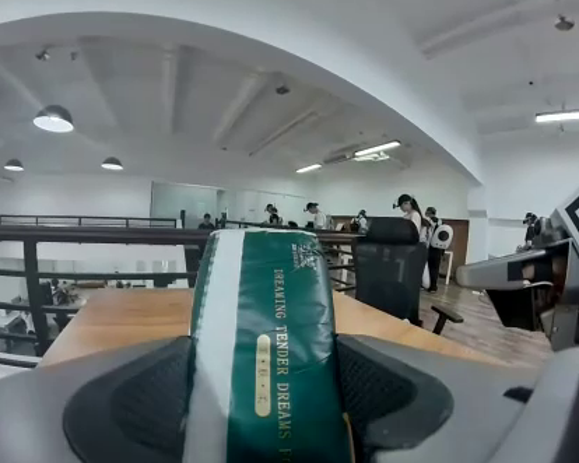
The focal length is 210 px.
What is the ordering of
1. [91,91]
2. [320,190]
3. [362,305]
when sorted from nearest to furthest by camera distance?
1. [362,305]
2. [91,91]
3. [320,190]

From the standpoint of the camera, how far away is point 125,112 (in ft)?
12.822

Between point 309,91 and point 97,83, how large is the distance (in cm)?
418.5

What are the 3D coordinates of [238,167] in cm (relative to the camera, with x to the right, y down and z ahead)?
(-172.1, -222.9, 694.5)

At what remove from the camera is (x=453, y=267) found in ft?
14.485

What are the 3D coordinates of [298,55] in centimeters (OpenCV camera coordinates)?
(9.0, -117.5, 118.5)

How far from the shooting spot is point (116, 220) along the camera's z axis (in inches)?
203.39

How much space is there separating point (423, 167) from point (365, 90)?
15.434 ft

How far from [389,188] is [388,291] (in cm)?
537.5

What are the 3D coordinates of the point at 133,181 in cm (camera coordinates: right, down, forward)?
(-464.6, -156.9, 527.7)

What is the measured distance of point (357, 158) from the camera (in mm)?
5458

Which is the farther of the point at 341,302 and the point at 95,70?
the point at 95,70

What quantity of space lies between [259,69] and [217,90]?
1.094 meters

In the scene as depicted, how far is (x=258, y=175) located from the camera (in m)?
7.382

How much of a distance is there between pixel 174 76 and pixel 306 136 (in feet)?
11.574

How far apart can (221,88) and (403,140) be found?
13.874ft

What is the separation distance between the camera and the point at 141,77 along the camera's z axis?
2.919 metres

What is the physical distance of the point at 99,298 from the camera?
1.812 ft

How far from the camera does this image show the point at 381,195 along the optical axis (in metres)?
6.102

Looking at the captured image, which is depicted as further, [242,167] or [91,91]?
[242,167]

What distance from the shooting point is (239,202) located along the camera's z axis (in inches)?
279.42

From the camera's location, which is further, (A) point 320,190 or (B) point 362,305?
(A) point 320,190

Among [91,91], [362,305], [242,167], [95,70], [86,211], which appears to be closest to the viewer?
[362,305]
